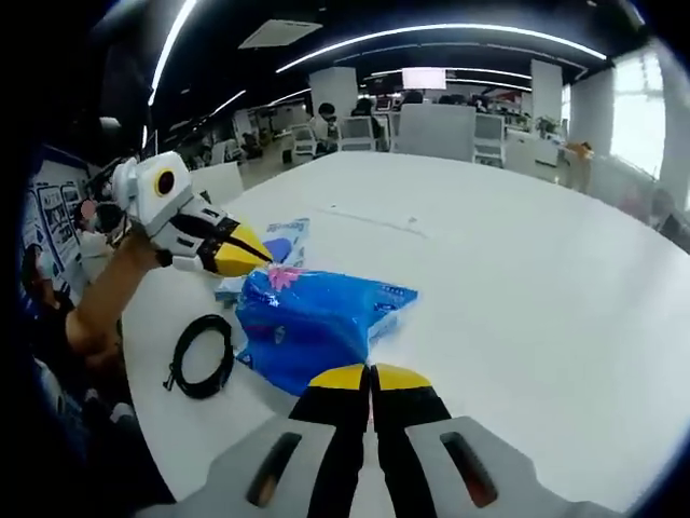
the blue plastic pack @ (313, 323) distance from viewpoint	13.4 centimetres.
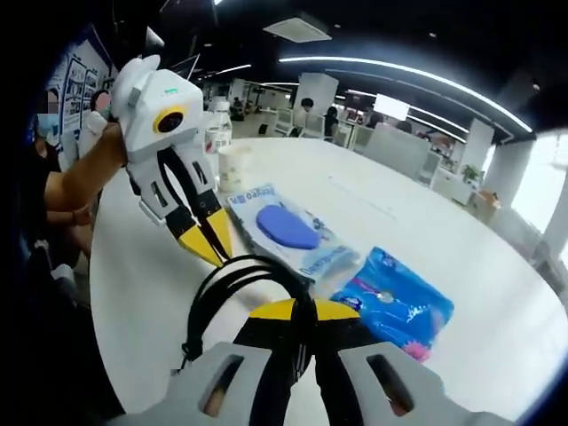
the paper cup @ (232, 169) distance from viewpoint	31.9 centimetres.
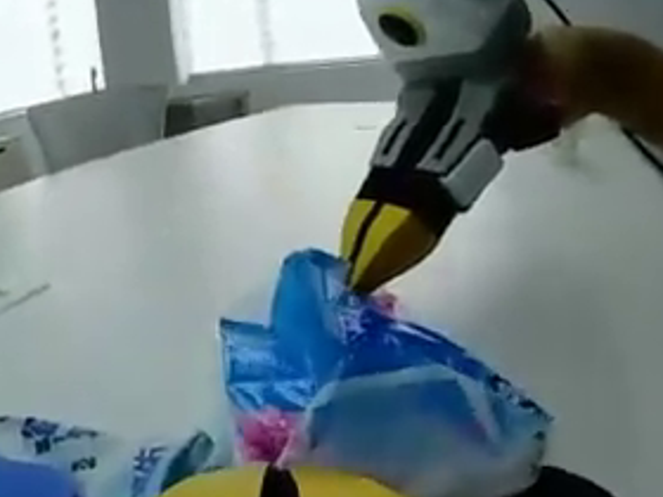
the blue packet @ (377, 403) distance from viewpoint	12.8 centimetres.
